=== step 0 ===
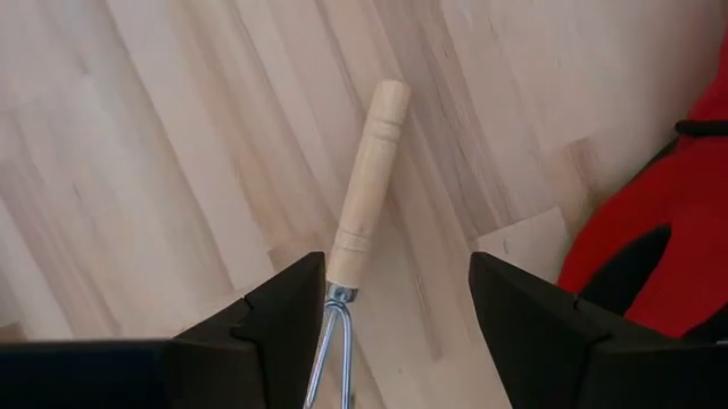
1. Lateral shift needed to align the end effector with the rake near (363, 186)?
left: 1.2 cm
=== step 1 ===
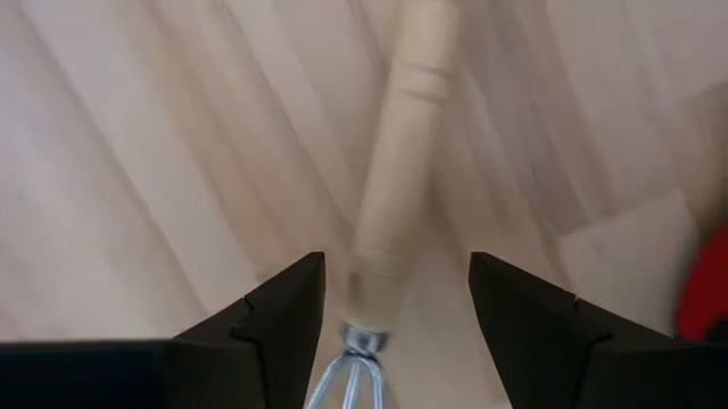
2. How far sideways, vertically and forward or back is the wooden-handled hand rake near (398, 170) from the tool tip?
left: 0.1 cm, up: 3.0 cm, forward: 0.2 cm
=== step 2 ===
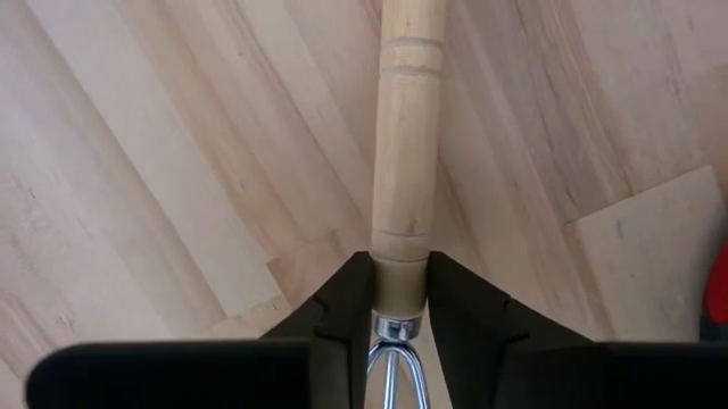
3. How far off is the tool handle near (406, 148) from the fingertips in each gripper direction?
right: 0.0 cm, up: 3.7 cm, back: 0.3 cm
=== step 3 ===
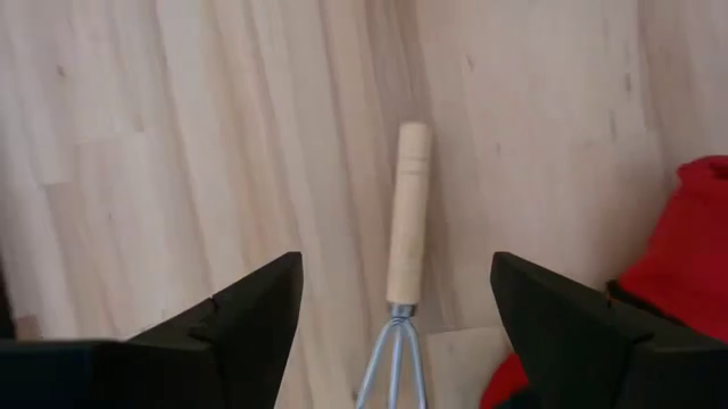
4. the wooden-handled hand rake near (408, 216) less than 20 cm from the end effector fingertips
yes
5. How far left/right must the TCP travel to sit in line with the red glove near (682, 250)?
right: 12.4 cm
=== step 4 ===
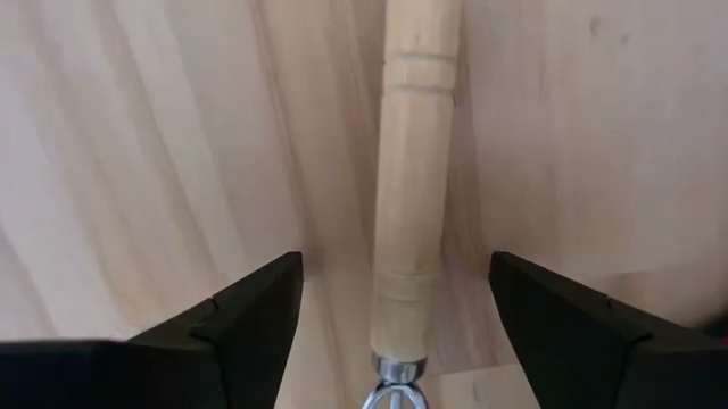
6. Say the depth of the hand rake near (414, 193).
9.0 cm
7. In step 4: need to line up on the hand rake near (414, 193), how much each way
right: 0.1 cm, up: 2.8 cm
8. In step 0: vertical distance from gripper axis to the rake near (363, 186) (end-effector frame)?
up: 0.9 cm
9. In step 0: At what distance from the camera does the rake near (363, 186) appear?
15.9 cm
